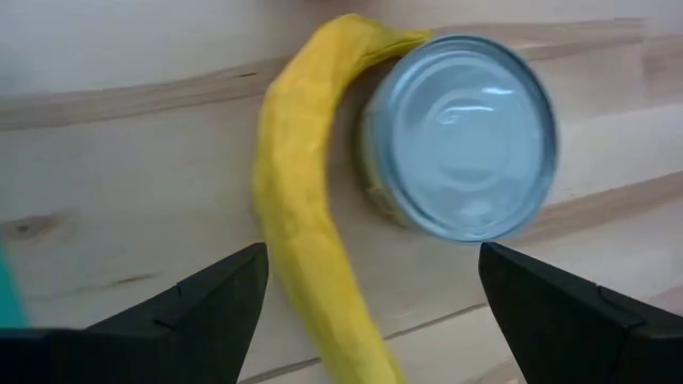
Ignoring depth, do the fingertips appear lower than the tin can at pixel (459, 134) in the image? yes
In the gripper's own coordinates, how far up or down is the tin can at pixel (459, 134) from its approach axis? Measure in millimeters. up 30 mm
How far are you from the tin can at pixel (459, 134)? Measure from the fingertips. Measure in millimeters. approx. 67 mm
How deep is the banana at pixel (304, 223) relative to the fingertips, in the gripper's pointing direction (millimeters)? approx. 13 mm
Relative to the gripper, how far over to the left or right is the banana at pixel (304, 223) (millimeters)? left 24 mm
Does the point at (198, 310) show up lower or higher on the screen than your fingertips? lower
